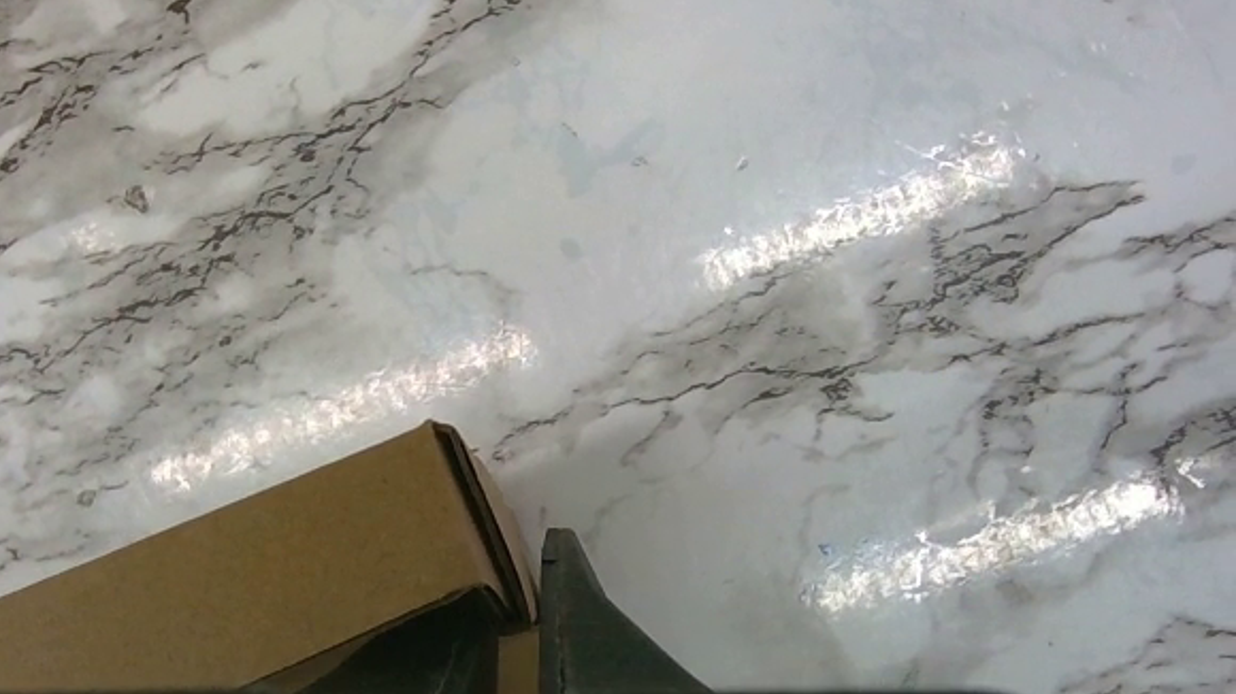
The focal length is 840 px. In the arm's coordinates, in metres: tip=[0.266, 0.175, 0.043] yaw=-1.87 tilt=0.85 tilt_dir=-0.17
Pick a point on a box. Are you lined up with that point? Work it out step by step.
Box: at (258, 592)
Going straight down, the gripper lands at: (553, 530)
Offset right in the image ≈ -0.021 m
Offset up in the image ≈ 0.004 m
Image right, in the arm's axes = (cos(yaw), sin(yaw)) = (cos(-1.87), sin(-1.87)) = (-0.295, -0.956)
Image up, in the arm's axes = (-sin(yaw), cos(yaw)) = (0.956, -0.295)
Move = offset right × image right + offset up × image up = -0.021 × (-0.295, -0.956) + 0.004 × (0.956, -0.295) = (0.010, 0.019) m
New position = tip + move = (0.266, 0.175) + (0.010, 0.019) = (0.276, 0.194) m
Length of the move = √(0.010² + 0.019²) = 0.021 m
Lined up (within 0.02 m)? 0.021 ≥ 0.02, so no
